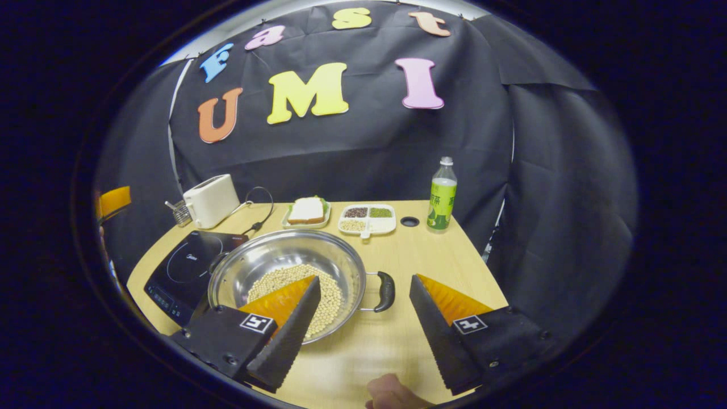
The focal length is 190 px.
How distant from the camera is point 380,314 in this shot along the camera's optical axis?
0.832ft

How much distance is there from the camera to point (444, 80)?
519 mm

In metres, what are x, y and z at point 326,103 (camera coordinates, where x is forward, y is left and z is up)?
(0.619, 0.156, 0.488)

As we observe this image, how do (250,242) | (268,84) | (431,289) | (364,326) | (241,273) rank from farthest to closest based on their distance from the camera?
(268,84), (250,242), (241,273), (364,326), (431,289)

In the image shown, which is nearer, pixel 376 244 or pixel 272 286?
pixel 272 286

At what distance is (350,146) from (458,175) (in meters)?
0.481

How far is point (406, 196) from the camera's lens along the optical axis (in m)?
0.795

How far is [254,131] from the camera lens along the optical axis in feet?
2.114

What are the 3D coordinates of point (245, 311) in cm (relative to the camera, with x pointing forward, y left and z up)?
(7.4, 7.1, -6.9)

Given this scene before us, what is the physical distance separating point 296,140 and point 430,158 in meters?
0.567

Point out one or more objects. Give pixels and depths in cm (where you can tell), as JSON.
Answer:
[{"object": "sandwich plate", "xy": [306, 212], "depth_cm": 52.7}, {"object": "cooktop", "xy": [184, 270]}, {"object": "snack tray", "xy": [368, 218], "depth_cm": 51.7}, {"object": "pot", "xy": [287, 272], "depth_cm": 31.3}, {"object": "bottle", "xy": [442, 196], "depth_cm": 39.8}]

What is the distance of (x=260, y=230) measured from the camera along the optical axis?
1.622 ft

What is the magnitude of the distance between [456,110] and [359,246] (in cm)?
70.1

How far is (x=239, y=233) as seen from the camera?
1.558 ft

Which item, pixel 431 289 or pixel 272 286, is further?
pixel 272 286

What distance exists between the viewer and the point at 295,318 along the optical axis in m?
0.079

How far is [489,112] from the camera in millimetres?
548

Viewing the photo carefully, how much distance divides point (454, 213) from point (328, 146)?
26.08 inches
